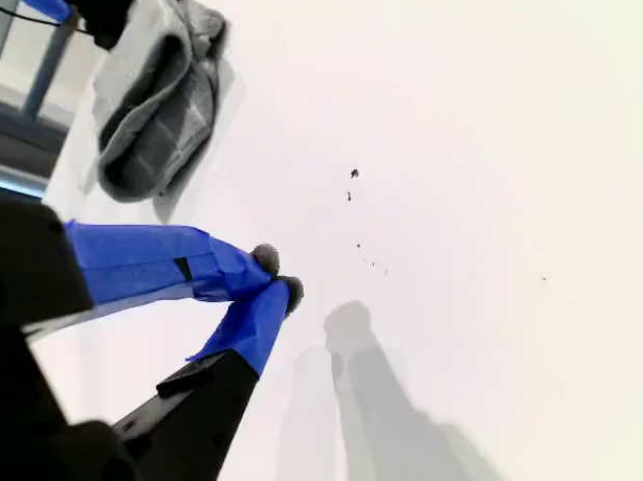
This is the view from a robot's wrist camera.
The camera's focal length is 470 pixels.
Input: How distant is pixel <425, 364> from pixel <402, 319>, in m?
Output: 0.015 meters
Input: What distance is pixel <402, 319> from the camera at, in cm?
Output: 13.6 centimeters
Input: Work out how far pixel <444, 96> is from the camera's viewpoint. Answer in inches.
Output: 5.6 inches
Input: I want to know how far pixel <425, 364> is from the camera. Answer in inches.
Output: 5.0 inches
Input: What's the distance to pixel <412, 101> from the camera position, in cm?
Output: 15.1 centimeters
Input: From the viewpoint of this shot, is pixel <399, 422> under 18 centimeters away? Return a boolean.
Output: true
